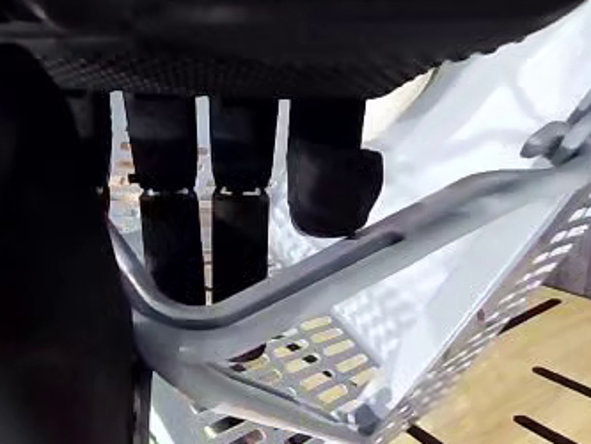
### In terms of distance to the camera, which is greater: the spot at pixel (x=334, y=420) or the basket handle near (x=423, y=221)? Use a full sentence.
For the spot at pixel (x=334, y=420) versus the basket handle near (x=423, y=221), the deeper object is the spot at pixel (x=334, y=420).

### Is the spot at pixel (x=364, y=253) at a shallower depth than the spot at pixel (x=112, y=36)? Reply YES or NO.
NO

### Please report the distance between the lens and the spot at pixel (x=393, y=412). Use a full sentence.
From the viewpoint of this photo, the spot at pixel (x=393, y=412) is 21.3 centimeters away.

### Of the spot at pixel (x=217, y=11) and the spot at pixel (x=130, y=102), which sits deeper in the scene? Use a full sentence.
Checking the spot at pixel (x=217, y=11) against the spot at pixel (x=130, y=102), the farther from the camera turns out to be the spot at pixel (x=130, y=102).

